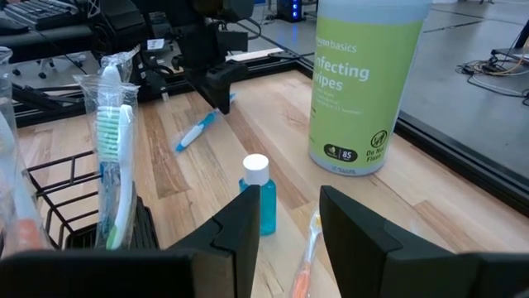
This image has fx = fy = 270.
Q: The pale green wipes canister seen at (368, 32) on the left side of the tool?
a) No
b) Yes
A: a
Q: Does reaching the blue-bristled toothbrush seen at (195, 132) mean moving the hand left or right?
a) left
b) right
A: a
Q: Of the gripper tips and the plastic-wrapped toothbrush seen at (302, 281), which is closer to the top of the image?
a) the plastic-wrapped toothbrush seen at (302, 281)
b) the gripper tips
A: b
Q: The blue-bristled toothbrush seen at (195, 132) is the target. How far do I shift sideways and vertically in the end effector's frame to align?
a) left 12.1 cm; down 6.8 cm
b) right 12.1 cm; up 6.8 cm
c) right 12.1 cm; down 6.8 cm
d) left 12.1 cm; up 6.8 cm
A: a
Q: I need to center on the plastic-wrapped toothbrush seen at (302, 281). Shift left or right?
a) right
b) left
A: a
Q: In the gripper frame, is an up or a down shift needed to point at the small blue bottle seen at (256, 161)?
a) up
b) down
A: b
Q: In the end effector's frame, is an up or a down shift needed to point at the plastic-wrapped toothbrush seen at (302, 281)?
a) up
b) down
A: b
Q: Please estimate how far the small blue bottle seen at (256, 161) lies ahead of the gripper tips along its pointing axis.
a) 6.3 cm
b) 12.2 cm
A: b
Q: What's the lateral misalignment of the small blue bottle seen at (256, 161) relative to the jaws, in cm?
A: left 1.7 cm
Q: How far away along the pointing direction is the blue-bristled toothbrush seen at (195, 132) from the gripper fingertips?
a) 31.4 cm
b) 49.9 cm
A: a
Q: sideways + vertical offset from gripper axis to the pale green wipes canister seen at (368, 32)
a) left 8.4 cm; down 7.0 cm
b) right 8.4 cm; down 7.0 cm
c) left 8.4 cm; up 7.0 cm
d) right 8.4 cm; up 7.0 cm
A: d
